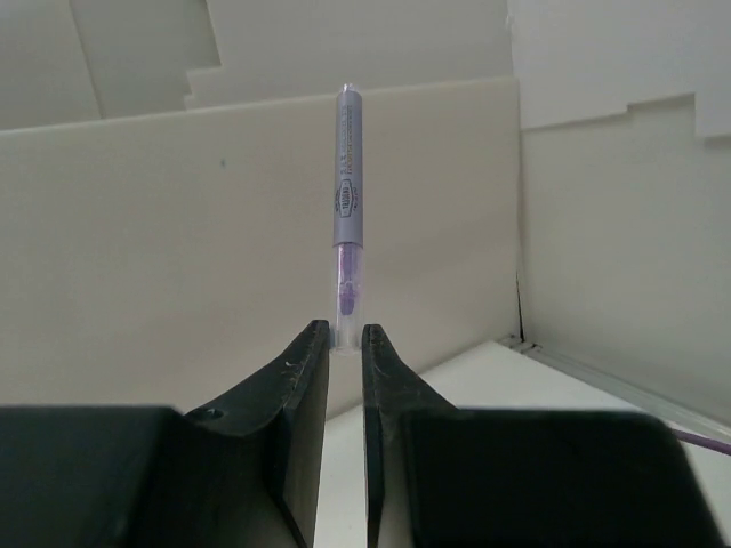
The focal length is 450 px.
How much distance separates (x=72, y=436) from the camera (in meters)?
0.033

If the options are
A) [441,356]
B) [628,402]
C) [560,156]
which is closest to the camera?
[628,402]

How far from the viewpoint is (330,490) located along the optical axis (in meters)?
0.646

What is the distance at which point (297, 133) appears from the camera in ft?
2.153

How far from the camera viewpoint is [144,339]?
2.012 ft

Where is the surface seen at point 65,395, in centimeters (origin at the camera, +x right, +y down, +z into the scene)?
(-38.6, 15.0, 57.7)

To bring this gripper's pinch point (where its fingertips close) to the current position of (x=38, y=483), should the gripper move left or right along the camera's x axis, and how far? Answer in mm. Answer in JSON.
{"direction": "left", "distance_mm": 17}

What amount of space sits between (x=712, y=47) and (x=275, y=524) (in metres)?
0.779

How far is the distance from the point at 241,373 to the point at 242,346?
0.045 meters

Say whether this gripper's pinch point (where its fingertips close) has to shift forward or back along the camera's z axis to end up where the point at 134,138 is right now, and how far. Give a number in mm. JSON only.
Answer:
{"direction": "forward", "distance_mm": 399}

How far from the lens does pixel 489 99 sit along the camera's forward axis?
0.817 meters

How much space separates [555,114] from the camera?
79.2cm

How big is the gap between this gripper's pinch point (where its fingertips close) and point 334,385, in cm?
67.1

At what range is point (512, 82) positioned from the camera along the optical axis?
0.832m

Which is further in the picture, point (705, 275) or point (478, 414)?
point (705, 275)

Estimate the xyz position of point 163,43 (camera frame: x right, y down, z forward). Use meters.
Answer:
(-0.265, -0.318, 0.594)

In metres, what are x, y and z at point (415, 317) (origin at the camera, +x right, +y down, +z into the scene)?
(0.105, 0.073, 0.871)

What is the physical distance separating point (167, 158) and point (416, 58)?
45.1 cm

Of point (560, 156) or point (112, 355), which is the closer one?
point (112, 355)

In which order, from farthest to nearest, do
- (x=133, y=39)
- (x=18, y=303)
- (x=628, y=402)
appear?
(x=628, y=402) → (x=133, y=39) → (x=18, y=303)

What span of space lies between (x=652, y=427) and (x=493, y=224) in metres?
0.920

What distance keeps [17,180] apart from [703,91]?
0.875 metres

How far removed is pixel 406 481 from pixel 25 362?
0.663 meters

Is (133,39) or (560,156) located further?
(560,156)

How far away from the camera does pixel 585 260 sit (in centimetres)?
84.0

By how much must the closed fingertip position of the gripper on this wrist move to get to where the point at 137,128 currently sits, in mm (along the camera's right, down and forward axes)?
(-271, -205, 398)

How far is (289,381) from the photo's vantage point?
9.3 cm
